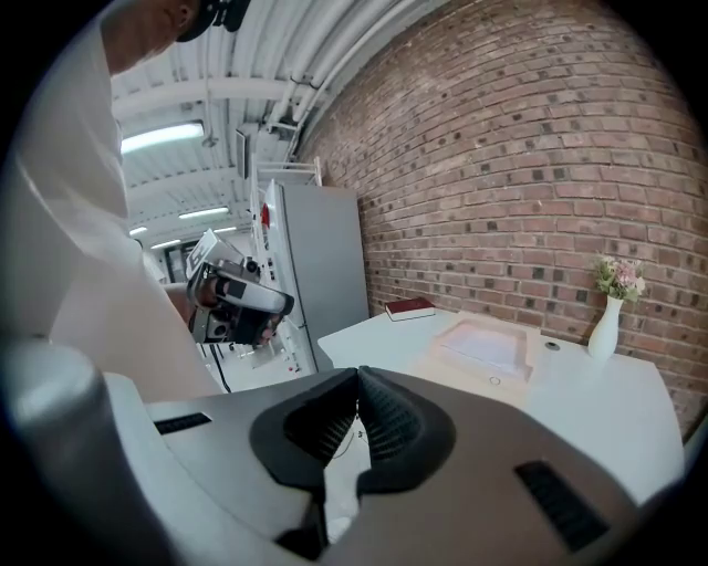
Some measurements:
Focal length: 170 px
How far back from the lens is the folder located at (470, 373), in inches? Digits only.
15.7

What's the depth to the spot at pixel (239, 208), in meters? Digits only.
3.823

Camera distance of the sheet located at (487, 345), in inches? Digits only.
19.4

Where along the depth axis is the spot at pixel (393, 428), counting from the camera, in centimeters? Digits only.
6.7

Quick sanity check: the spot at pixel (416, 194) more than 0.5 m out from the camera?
Yep

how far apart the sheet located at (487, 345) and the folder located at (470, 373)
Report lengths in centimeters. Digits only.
16.9

